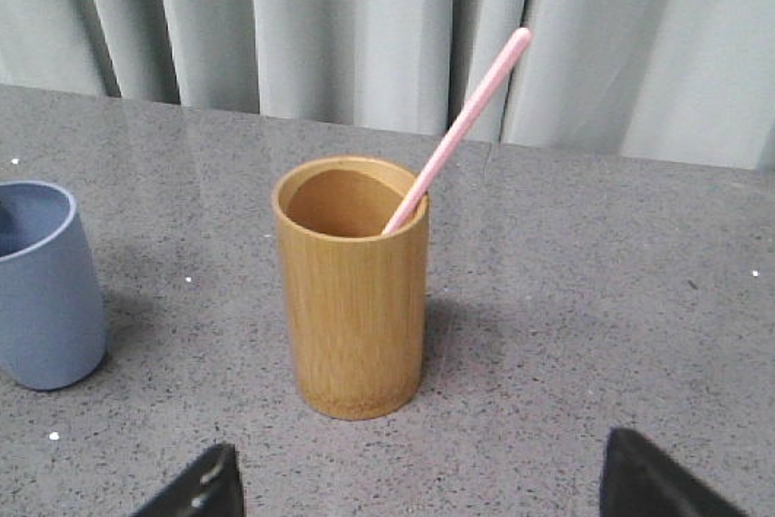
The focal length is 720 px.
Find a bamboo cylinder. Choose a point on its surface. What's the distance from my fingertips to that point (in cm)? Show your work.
Where the fingertips would meet: pixel (435, 491), depth ~ 11.7 cm
Bamboo cylinder: pixel (352, 281), depth ~ 34.4 cm
Ahead = object depth - fingertip depth = 34.4 - 11.7 = 22.7 cm
Right of the fingertips ~ -3.4 cm
Down from the fingertips ~ -3.8 cm
Total distance = sqrt(ahead**2 + right**2 + down**2) = sqrt(22.7**2 + (-3.4)**2 + (-3.8)**2) = 23.3 cm
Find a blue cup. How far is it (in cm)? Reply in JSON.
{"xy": [28, 292], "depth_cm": 36.7}
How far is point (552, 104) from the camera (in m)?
0.664
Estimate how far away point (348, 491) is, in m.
0.378
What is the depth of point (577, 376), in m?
0.452
